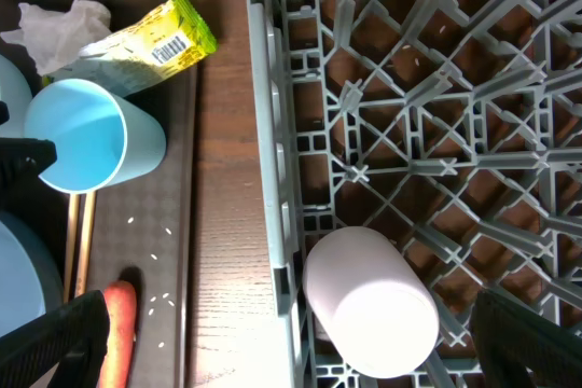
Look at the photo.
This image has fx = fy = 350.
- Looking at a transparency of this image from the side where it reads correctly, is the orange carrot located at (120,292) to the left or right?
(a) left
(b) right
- a
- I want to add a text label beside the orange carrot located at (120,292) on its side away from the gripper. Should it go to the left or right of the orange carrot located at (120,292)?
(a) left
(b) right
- a
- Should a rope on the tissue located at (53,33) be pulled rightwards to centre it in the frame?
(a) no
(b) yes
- b
